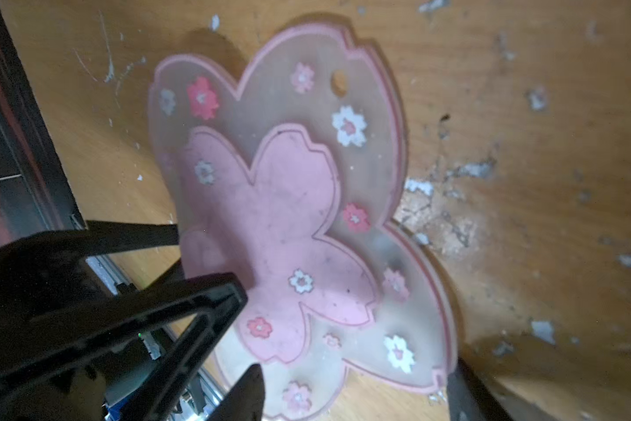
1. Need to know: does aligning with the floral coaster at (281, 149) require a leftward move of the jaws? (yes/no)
yes
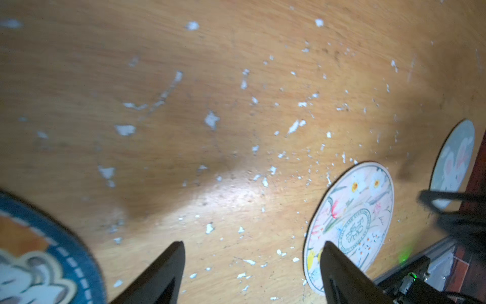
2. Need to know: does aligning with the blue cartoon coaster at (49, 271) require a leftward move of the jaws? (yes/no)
yes
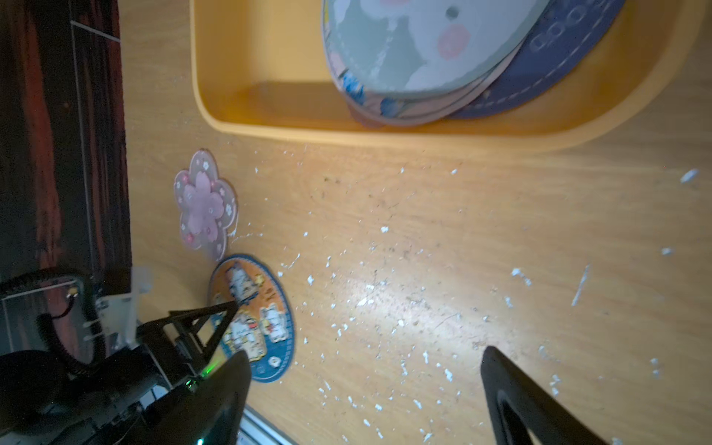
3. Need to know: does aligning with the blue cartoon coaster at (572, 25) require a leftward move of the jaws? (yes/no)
no
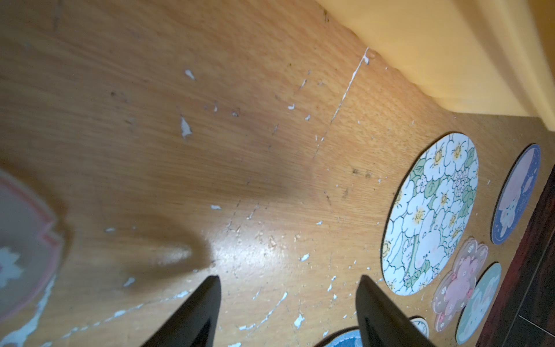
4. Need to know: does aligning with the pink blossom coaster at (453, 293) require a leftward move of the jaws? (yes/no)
no
